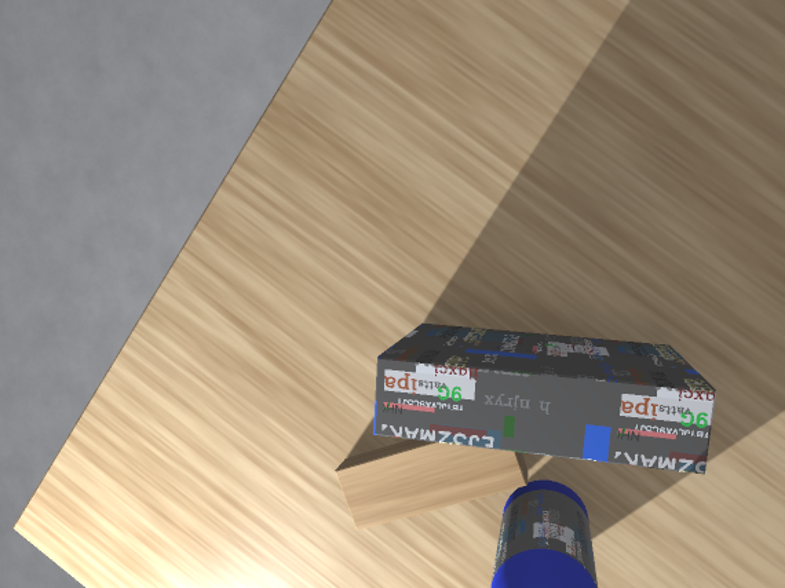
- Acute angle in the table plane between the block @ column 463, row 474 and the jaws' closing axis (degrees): 21
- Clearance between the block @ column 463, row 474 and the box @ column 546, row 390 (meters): 0.012
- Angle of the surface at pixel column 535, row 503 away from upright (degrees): 0
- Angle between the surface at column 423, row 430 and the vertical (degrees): 90
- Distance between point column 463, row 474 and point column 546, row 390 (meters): 0.116
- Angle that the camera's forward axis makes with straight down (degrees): 14
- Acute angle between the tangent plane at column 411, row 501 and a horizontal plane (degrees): 0
